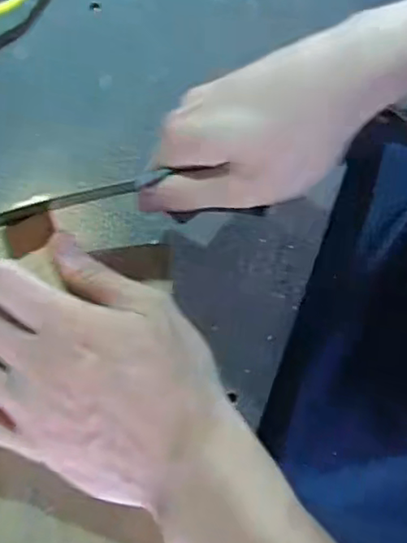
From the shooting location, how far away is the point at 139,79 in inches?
14.67

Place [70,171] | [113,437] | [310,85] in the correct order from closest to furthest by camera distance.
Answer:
1. [310,85]
2. [113,437]
3. [70,171]

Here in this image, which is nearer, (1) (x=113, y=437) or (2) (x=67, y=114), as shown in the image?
(1) (x=113, y=437)

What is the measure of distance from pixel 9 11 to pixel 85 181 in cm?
12.5

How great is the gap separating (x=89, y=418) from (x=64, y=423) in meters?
0.013

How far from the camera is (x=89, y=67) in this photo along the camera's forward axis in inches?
14.64

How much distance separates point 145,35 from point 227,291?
17.6cm

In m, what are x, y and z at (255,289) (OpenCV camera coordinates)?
(0.031, 0.010, 0.364)

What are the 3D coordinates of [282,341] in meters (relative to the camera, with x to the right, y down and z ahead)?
(0.046, 0.039, 0.362)

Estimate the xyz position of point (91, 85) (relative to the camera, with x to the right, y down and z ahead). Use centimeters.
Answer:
(-7.2, -11.8, 36.9)

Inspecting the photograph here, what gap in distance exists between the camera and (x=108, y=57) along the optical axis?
0.375 m

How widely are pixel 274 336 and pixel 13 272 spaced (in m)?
0.156

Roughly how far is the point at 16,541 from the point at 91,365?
0.337ft

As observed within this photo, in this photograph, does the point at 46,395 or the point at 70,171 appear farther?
the point at 70,171

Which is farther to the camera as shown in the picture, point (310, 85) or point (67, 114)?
point (67, 114)

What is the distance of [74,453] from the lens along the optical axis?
29.5 centimetres

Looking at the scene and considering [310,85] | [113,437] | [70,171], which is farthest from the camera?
[70,171]

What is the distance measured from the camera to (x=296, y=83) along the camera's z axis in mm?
256

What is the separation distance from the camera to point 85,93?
368 mm

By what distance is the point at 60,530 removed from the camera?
12.54 inches

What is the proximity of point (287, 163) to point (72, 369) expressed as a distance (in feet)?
0.437

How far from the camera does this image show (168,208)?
0.309m

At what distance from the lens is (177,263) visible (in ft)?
1.188
